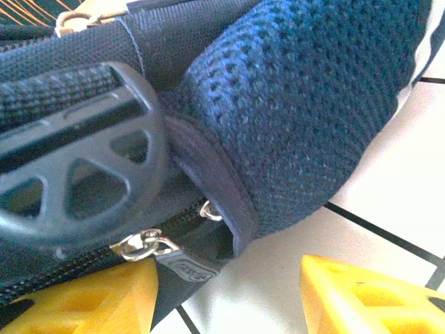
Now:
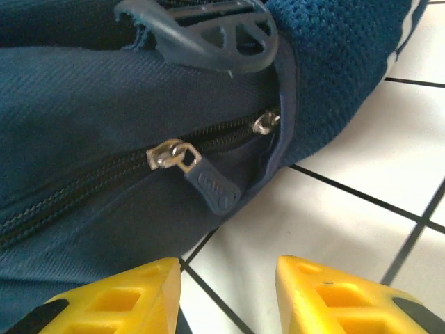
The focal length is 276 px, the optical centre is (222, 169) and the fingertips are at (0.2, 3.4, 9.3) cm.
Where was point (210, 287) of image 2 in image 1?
[197, 324]
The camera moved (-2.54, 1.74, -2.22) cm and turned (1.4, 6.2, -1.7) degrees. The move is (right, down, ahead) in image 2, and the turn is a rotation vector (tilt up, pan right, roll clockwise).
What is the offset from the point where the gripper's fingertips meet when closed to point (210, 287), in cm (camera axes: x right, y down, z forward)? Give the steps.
Match in image 1: (197, 324)
Lens distortion: small
Corrected for the turn = (197, 324) rotated by (-1.4, -6.2, 1.7) degrees = (161, 334)
Shift in x = 161 - 210 = -49 px
Pixels from centre = 161 - 222 = -61 px
Depth = (focal length · move right - pixels from centre · move ahead) / shift = (276 · (-2.54) - (-61) · (-2.22)) / (-49) = (-701.04 - 135.42) / (-49) = -836.46 / (-49) = 17.1 cm
Right of the camera = (x - centre x) · depth / focal length = (210 - 222) · 17.1 / 276 = -0.7 cm
Down from the camera = (y - centre y) · depth / focal length = (287 - 169) · 17.1 / 276 = 7.3 cm
From the fingertips = (right, down, depth) - fingertips = (-0.7, 7.3, 17.1) - (0.2, 3.4, 9.3) = (-0.9, 3.9, 7.8) cm
Between the fingers? no
